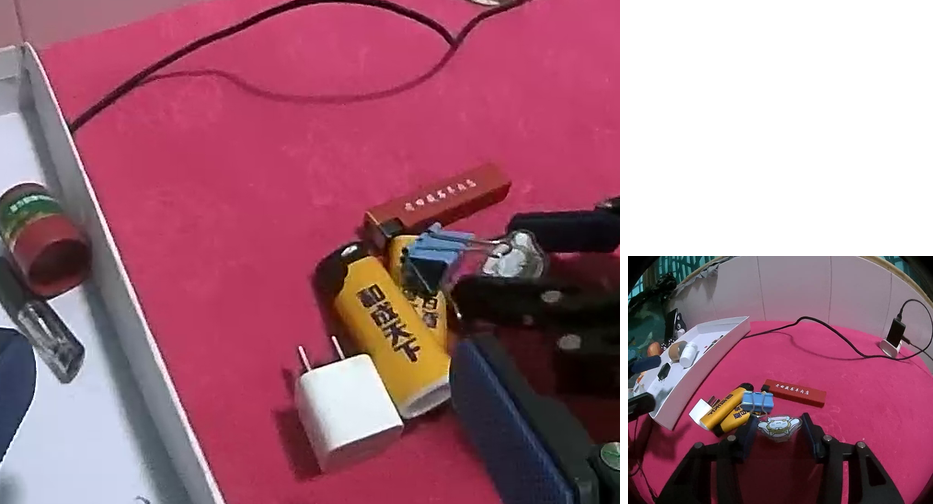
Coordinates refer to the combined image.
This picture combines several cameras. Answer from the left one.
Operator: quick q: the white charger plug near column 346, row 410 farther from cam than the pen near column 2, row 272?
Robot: No
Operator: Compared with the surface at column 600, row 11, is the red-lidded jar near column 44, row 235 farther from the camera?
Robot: No
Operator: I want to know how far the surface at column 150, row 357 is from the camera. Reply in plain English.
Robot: Estimated at 159 mm.
